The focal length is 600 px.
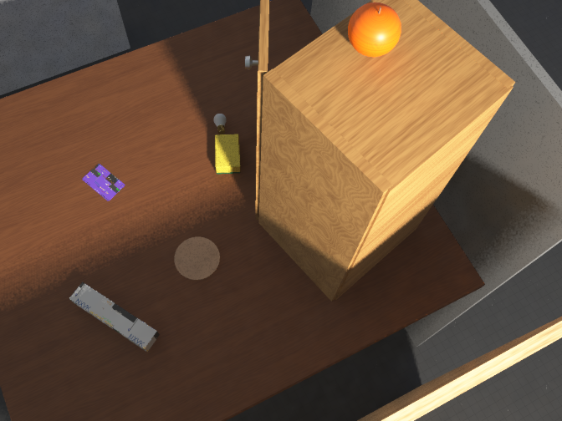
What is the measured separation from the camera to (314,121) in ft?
2.702

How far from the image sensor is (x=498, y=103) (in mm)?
878

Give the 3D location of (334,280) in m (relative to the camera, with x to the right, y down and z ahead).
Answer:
(0.106, 0.137, 1.183)

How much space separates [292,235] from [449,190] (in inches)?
17.64

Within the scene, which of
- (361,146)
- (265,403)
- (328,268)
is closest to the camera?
(361,146)

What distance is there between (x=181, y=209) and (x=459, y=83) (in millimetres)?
718

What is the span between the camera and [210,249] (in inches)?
52.20

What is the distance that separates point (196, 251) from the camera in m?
1.323

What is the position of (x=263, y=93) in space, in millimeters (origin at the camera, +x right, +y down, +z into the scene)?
(-26, -173, 889)

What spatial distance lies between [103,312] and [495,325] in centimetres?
148.3

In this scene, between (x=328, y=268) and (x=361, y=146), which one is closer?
(x=361, y=146)

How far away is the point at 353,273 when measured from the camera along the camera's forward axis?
3.827ft

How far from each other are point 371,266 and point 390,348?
91.8 cm

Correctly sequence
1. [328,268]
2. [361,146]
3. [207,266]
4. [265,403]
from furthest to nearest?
[265,403]
[207,266]
[328,268]
[361,146]

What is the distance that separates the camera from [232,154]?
54.59 inches

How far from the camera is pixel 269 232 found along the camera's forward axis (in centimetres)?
133.9

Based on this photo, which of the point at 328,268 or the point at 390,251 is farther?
the point at 390,251

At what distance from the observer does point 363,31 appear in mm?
818

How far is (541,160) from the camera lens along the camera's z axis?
42.75 inches

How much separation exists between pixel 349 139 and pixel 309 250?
1.356ft

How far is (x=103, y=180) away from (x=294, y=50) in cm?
58.4

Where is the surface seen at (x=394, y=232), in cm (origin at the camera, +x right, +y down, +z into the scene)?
(21.4, 4.2, 114.2)
